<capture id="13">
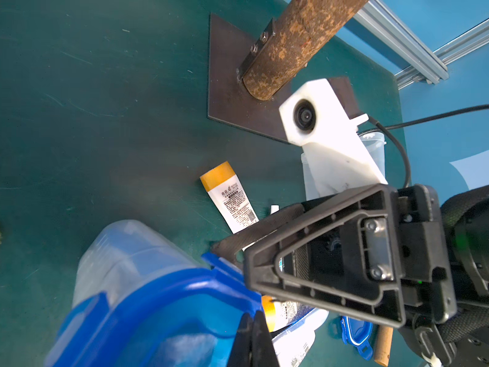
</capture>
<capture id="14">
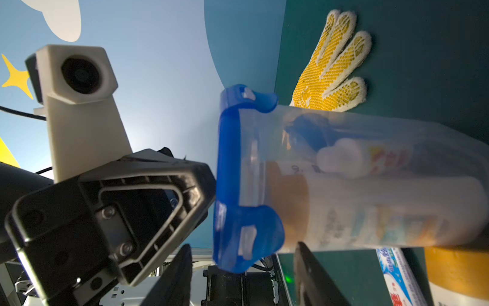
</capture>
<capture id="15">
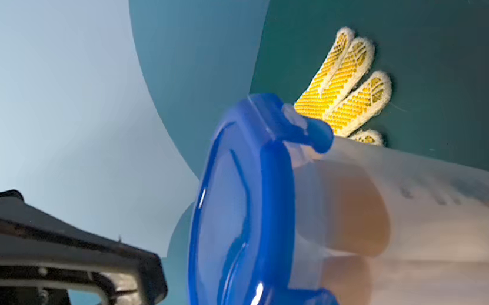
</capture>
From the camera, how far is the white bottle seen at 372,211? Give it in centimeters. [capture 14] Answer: 9.6 cm from the camera.
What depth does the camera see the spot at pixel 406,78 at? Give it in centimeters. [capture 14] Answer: 16.2 cm, roughly.
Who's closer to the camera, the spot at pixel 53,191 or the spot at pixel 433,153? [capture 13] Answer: The spot at pixel 53,191, by the look of it.
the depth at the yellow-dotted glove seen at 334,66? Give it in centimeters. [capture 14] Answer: Looks like 25.3 cm.
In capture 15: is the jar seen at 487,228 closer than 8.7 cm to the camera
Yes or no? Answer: no
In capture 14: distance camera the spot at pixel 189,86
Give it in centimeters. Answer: Approximately 55.6 cm.
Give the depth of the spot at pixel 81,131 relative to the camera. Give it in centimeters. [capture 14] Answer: 11.7 cm, roughly.
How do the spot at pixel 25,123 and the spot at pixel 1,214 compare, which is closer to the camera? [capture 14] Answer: The nearer one is the spot at pixel 1,214.
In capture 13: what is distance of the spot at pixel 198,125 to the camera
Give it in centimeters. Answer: Around 25.3 cm.
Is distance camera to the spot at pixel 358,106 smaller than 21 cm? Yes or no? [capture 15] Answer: no
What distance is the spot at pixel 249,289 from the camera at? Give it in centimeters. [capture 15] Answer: Depth: 10.3 cm.
